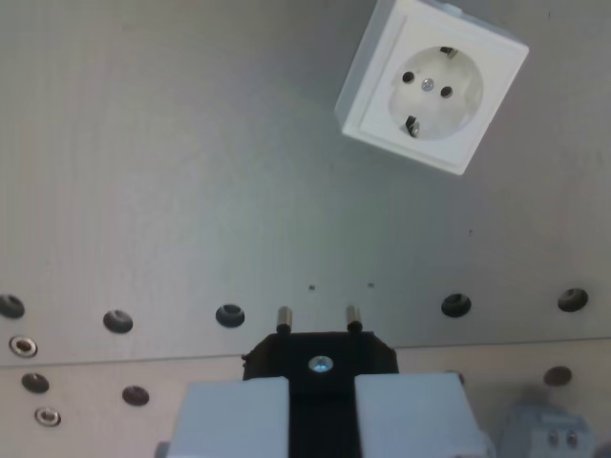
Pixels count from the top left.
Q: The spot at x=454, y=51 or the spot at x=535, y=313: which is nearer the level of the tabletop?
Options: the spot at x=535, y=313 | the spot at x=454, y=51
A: the spot at x=535, y=313
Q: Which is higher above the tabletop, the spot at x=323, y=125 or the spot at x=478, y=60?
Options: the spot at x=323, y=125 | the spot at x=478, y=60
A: the spot at x=478, y=60
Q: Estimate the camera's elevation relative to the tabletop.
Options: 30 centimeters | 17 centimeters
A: 30 centimeters
